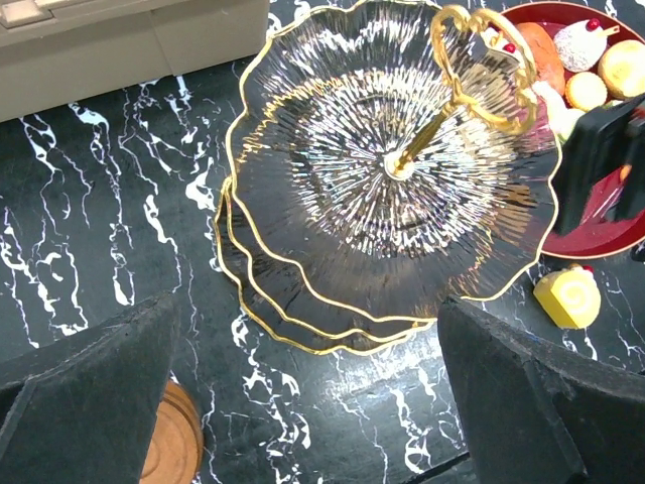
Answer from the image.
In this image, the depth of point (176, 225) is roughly 17.8 inches.
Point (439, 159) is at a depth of 9.1 inches.
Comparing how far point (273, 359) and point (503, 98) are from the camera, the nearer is point (503, 98).
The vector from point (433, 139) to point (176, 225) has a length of 12.1 inches.
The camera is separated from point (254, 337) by 17.6 inches.
